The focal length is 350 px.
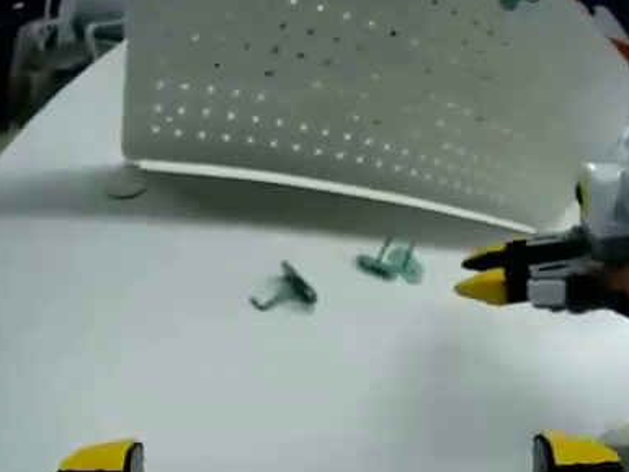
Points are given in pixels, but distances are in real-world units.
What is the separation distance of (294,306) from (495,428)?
0.211 meters

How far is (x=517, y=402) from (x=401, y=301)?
15.9cm

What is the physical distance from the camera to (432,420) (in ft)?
0.769

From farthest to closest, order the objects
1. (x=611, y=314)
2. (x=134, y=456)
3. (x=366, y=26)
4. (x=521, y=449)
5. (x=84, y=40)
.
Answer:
(x=84, y=40) > (x=611, y=314) > (x=366, y=26) > (x=521, y=449) > (x=134, y=456)

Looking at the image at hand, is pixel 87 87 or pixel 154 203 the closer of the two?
pixel 154 203

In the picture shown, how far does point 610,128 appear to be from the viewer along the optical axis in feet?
1.350

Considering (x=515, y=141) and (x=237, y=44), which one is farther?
(x=515, y=141)

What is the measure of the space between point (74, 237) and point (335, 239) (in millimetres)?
259

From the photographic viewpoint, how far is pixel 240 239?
0.320 m

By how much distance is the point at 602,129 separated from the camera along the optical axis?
0.413 metres

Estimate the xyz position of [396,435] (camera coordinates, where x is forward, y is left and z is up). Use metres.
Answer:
(0.218, -0.059, -0.144)

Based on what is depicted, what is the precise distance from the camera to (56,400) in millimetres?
161

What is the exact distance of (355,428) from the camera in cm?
21.5

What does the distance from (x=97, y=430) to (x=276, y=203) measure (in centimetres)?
28.1

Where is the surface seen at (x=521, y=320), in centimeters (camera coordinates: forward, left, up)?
(36.3, -25.5, -9.8)

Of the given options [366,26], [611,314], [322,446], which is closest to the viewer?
[322,446]

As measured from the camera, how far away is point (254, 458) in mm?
181

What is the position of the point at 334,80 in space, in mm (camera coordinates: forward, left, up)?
(329, -18, 159)

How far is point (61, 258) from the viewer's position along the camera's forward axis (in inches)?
9.43

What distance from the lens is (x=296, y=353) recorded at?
0.249 m

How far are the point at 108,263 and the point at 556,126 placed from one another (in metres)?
0.574

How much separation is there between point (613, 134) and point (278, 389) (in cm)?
65.2
